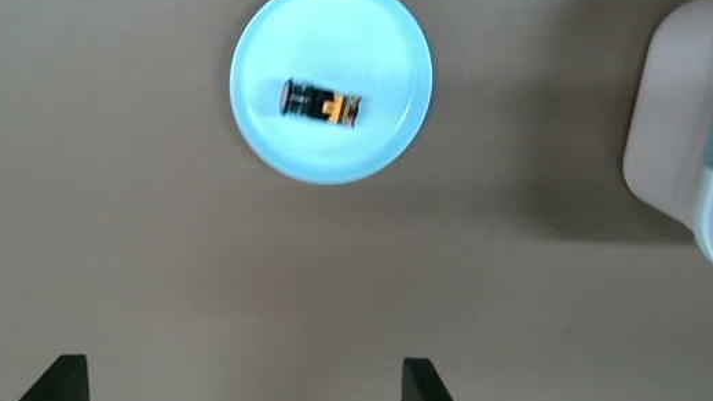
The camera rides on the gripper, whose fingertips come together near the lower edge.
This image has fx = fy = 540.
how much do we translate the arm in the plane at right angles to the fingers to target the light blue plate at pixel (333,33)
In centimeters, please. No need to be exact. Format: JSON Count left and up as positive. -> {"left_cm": -6, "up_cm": 17}
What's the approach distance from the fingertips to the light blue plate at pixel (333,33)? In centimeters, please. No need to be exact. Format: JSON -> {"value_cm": 34}
